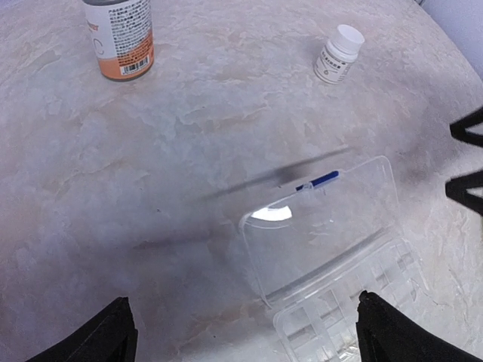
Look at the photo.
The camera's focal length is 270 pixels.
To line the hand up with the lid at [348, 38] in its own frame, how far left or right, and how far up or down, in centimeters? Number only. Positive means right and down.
(+9.6, -11.4)

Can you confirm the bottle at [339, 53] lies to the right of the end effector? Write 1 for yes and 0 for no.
1

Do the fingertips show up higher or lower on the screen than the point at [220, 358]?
higher

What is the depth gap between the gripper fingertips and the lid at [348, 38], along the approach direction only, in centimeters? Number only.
17.8

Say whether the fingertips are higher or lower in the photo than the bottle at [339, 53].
lower

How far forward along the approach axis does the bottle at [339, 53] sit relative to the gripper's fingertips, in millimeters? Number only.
187

